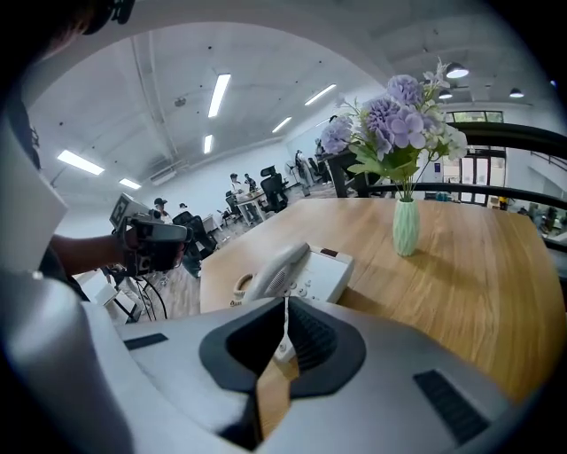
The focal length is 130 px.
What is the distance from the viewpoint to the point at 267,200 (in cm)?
268.3

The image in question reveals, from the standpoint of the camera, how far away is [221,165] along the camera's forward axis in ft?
14.957

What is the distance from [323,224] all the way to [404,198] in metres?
0.331

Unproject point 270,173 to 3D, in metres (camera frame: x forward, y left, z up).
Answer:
(2.405, 0.283, 1.073)

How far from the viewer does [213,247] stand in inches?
83.07

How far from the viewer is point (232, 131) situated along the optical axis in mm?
3985

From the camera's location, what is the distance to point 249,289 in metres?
0.268

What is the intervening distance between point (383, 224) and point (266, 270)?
0.371 m

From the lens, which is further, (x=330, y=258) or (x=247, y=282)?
(x=247, y=282)

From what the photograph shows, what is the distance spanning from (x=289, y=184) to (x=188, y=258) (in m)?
4.658

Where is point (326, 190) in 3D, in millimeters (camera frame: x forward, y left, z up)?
(3876, -1239, 1212)

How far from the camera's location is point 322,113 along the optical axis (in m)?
4.038

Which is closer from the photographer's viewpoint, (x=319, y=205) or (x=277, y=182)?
(x=319, y=205)

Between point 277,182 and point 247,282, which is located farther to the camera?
point 277,182

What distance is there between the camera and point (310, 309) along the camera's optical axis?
3.24 inches

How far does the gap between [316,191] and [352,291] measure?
4.195 meters

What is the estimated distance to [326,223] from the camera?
1.703 ft

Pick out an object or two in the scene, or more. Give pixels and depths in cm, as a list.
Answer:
- pale green vase (407, 226): 20.2 cm
